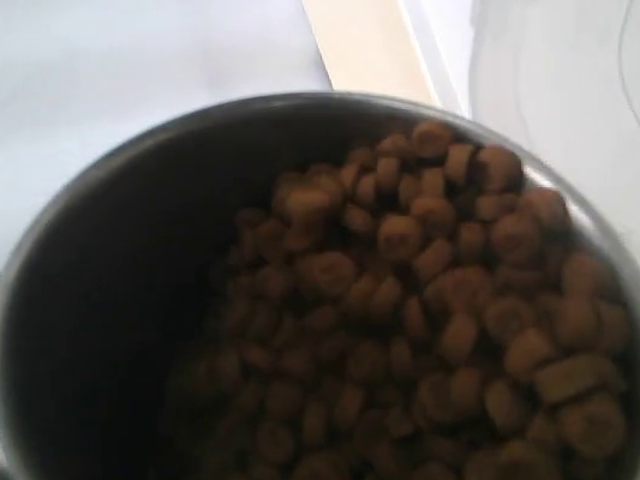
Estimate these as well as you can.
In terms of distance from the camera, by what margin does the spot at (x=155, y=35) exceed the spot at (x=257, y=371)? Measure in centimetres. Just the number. 45.7
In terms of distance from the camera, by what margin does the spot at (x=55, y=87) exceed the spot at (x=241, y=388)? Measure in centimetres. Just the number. 42.7
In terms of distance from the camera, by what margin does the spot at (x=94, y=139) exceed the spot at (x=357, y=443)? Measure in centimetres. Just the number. 44.0
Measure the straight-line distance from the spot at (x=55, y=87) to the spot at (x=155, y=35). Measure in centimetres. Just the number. 10.0
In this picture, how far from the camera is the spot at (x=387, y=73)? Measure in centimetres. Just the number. 47.1
